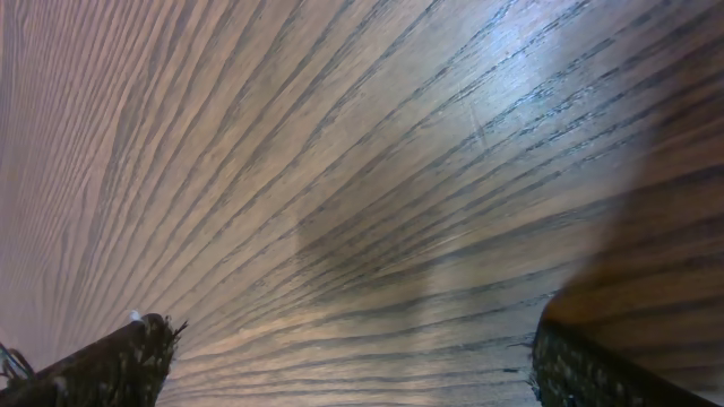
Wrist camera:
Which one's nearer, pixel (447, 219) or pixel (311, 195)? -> pixel (447, 219)
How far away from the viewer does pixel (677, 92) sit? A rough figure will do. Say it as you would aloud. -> seven centimetres
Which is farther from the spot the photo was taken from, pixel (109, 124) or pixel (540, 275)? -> pixel (109, 124)
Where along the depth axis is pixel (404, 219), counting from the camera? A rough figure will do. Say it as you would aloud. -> eleven centimetres
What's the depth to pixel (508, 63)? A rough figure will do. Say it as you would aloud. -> eight centimetres
